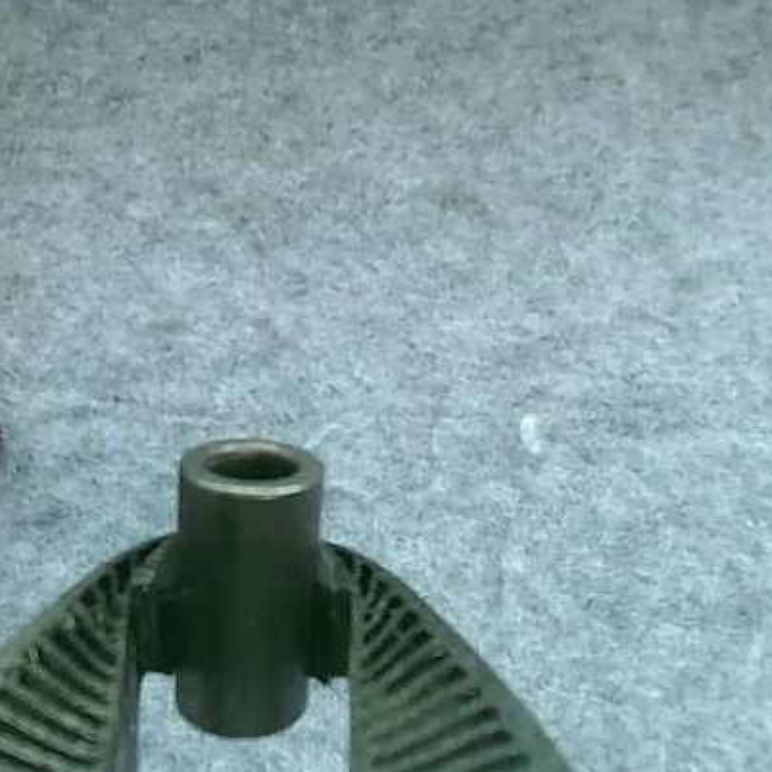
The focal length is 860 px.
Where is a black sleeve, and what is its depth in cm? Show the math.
Pixel: (246, 579)
Endpoints: (221, 734), (251, 440)
Size in pixels = sqrt((251 - 221)^2 + (734 - 440)^2) = 296 px
Actual size: about 3.8 cm
Depth = focal length * actual size / size in pixels = 860 * 3.8 / 296 = 11.0 cm
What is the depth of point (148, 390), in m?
0.209
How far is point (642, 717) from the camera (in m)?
0.181
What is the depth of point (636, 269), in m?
0.215
